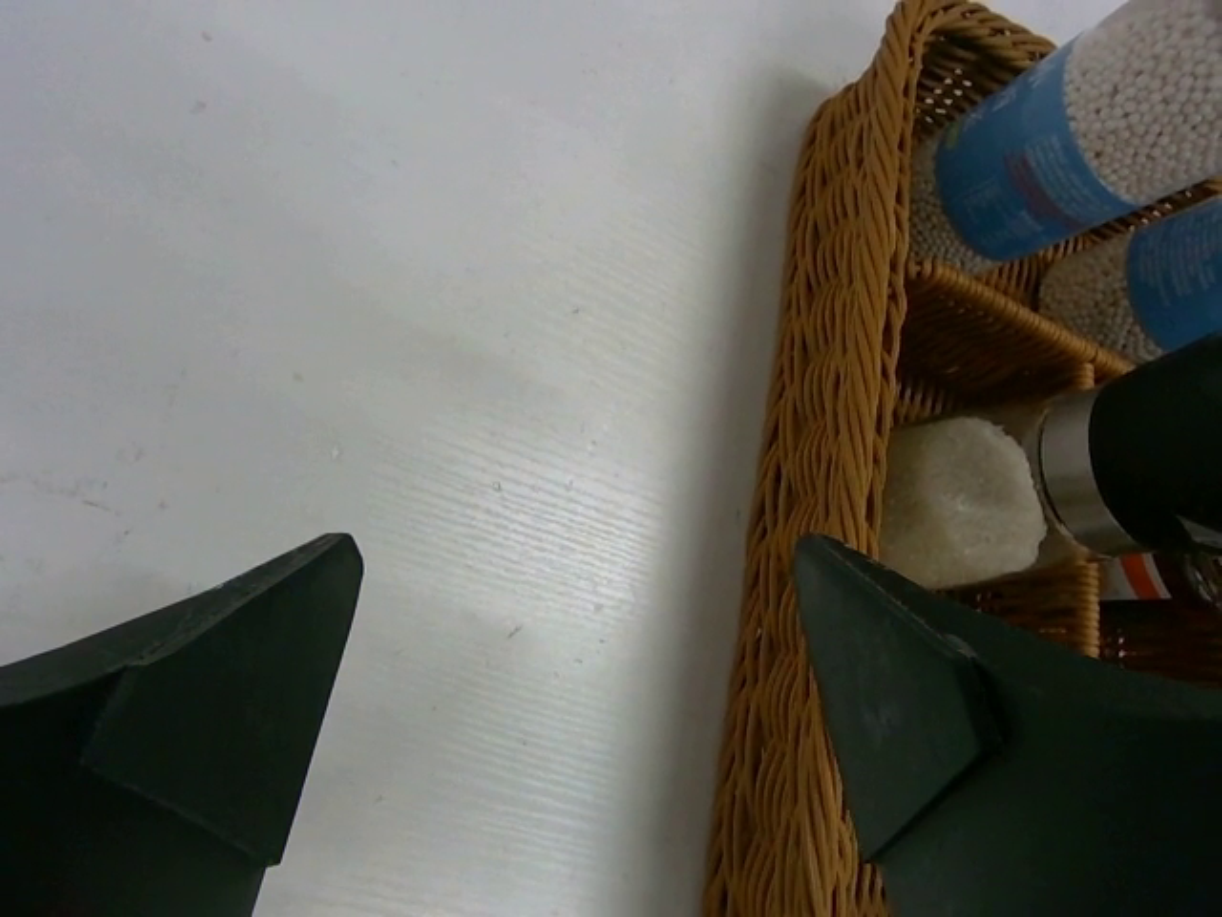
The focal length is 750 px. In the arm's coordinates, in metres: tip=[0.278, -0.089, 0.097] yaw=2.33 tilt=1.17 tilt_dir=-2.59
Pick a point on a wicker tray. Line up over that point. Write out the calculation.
Wicker tray: at (892, 339)
Spot straight below the gripper: (461, 587)
Offset right in the image ≈ 0.117 m
Offset up in the image ≈ 0.075 m
Image right, in the arm's axes = (cos(yaw), sin(yaw)) = (cos(2.33), sin(2.33)) = (-0.688, 0.725)
Image up, in the arm's axes = (-sin(yaw), cos(yaw)) = (-0.725, -0.688)
Move = offset right × image right + offset up × image up = 0.117 × (-0.688, 0.725) + 0.075 × (-0.725, -0.688) = (-0.135, 0.033) m
Goal = tip + move = (0.278, -0.089) + (-0.135, 0.033) = (0.143, -0.056) m
Length of the move = √((-0.135)² + 0.033²) = 0.139 m
Lined up before moving (within 0.02 m)? 0.139 ≥ 0.02, so no
